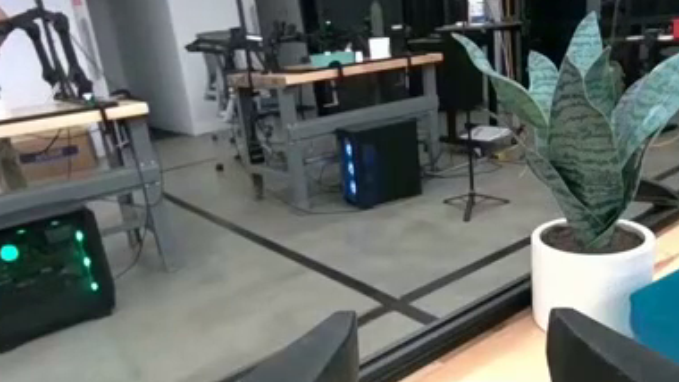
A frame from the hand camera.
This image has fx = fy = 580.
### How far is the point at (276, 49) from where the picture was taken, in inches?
136.7 in.

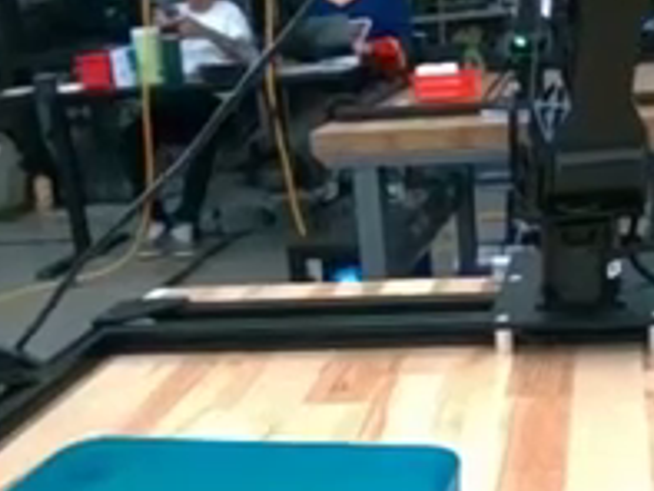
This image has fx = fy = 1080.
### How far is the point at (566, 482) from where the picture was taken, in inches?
21.4 in.

